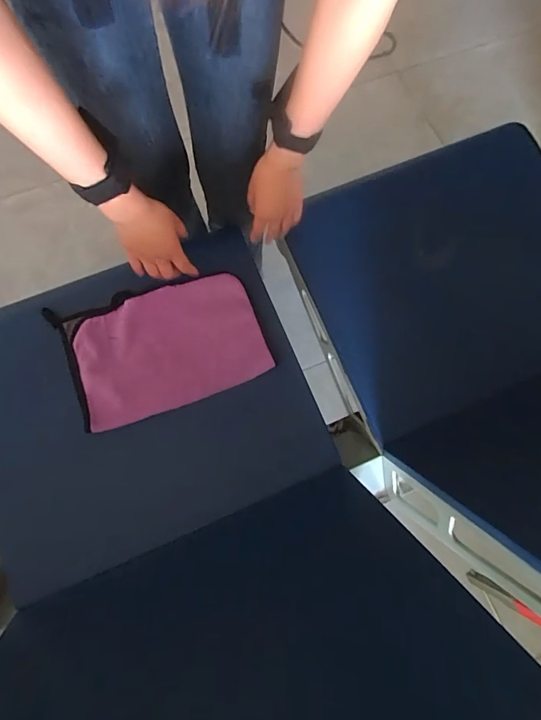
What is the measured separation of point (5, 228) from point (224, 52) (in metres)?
0.98

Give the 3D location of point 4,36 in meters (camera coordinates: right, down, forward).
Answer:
(-0.178, -0.217, 0.261)

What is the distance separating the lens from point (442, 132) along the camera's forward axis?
1.22 meters

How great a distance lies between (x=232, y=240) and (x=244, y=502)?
426mm

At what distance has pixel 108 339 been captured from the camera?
591mm

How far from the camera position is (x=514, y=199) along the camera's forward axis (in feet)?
2.35

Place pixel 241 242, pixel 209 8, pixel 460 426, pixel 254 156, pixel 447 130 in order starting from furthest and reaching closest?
pixel 447 130 > pixel 460 426 > pixel 241 242 > pixel 254 156 > pixel 209 8

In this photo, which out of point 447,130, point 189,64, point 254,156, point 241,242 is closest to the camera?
point 189,64

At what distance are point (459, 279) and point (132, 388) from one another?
0.65m

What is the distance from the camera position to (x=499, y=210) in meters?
0.74

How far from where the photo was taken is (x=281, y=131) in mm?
458

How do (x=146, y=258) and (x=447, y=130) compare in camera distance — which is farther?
(x=447, y=130)

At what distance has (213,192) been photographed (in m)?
0.66

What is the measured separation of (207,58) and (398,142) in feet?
3.22

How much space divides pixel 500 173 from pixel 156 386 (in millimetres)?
726

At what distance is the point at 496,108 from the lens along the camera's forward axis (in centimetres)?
125.6

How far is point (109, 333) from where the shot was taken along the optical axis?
0.59m

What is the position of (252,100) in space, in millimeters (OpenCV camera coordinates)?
(-23, -323, 484)

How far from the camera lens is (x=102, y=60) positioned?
1.388 feet

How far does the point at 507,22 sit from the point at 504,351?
1351 millimetres

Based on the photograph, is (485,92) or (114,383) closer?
(114,383)

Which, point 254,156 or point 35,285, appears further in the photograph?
point 35,285

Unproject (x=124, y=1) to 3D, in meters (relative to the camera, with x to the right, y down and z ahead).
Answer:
(-0.154, -0.379, 0.411)
